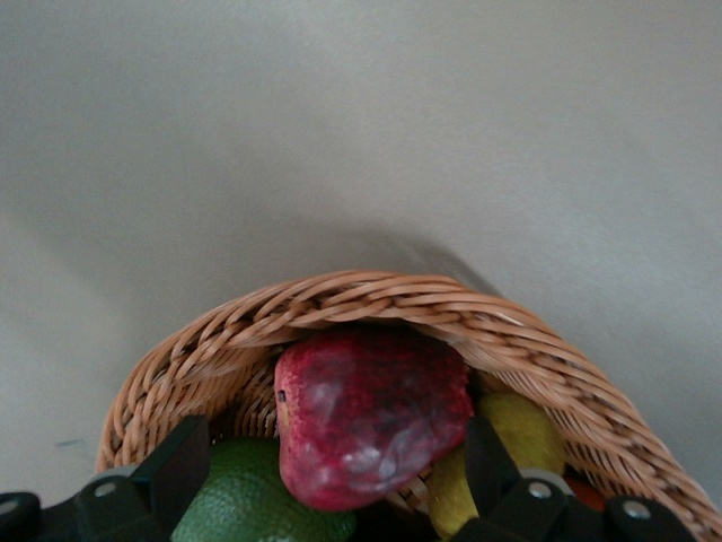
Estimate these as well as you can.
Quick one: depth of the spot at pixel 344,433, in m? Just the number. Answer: 0.149
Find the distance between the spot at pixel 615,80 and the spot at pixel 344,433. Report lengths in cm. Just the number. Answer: 18.9
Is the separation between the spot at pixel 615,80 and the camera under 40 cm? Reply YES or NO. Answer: YES.
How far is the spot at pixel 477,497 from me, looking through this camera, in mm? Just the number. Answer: 134
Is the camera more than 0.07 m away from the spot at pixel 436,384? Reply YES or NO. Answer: YES.
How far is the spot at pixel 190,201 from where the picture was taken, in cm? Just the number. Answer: 22.1
